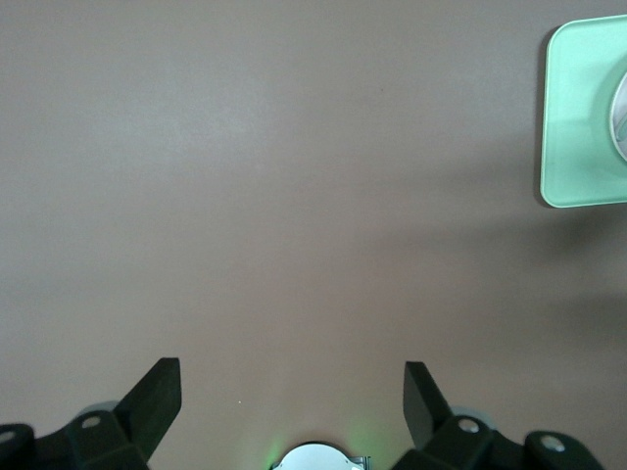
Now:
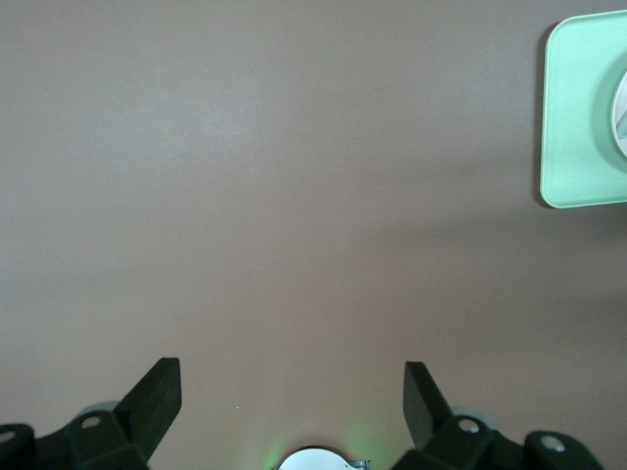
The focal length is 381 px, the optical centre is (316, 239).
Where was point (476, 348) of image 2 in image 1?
[476, 345]
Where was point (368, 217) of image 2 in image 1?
[372, 215]
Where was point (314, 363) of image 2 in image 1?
[317, 359]
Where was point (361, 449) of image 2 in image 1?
[361, 446]
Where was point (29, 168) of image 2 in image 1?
[39, 162]
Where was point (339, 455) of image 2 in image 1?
[339, 451]
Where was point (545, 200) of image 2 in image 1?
[545, 200]
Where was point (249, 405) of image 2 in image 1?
[251, 400]
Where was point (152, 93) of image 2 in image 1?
[161, 90]
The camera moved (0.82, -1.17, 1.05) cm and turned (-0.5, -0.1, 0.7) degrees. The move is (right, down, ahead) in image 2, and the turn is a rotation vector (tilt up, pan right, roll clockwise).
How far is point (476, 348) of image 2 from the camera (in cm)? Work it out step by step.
In image 1: (476, 345)
Lens distortion: small
With the camera's turn undone = (476, 345) rotated by (0.5, 0.1, -0.7) degrees = (478, 340)
Disparity in y = 340 − 348 = -8 px, too small to triangulate
Estimated depth ≈ 64.7 cm
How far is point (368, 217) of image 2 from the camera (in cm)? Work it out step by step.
In image 1: (372, 215)
Lens distortion: small
With the camera's turn undone = (372, 215) rotated by (0.5, 0.1, -0.7) degrees = (372, 211)
Disparity in y = 211 − 217 = -6 px, too small to triangulate
Estimated depth ≈ 59.9 cm
